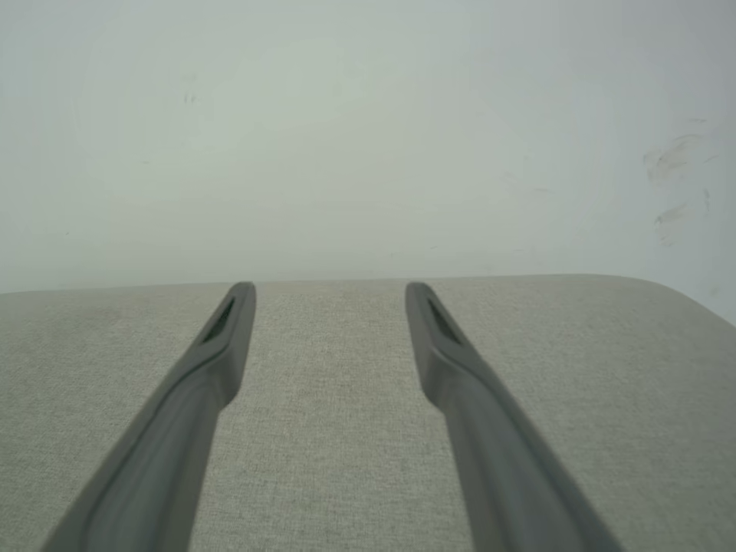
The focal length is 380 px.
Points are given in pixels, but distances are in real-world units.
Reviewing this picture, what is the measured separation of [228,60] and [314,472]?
1.901 ft

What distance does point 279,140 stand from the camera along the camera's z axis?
591mm

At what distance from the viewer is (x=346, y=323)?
0.394 metres

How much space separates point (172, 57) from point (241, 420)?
56.3cm

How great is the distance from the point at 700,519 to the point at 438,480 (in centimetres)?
14.5

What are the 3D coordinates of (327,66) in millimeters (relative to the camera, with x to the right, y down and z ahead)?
(-60, -315, 549)

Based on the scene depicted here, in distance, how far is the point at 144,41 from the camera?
530mm

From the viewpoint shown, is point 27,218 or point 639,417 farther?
point 27,218

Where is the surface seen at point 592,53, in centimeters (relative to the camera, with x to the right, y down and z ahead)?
(31.5, -31.4, 54.6)

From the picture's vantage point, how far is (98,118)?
57.4cm

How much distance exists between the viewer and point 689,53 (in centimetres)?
54.5

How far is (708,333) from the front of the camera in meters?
0.384

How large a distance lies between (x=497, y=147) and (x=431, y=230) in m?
0.161

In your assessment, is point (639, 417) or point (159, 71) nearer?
point (639, 417)

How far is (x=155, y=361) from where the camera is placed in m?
0.337

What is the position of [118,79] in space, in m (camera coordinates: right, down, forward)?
(-0.403, -0.321, 0.551)

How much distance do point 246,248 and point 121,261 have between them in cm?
26.2

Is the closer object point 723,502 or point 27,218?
point 723,502

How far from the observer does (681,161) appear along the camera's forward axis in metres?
0.605

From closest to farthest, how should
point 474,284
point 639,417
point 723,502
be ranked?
point 723,502 < point 639,417 < point 474,284

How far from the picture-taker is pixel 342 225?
25.51 inches

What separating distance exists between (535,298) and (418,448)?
258 mm

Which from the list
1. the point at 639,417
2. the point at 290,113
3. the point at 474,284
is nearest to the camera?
the point at 639,417
